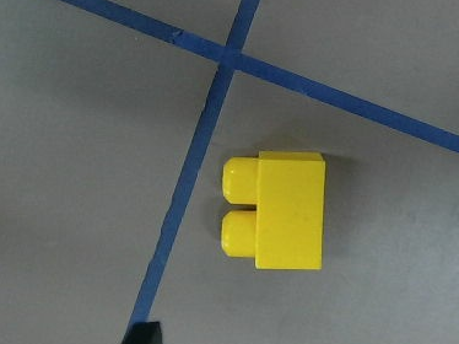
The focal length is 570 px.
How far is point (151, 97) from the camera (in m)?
0.337
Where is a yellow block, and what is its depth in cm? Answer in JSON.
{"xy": [280, 234], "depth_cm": 33.3}
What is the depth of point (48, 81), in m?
0.330
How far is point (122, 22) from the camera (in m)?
0.327
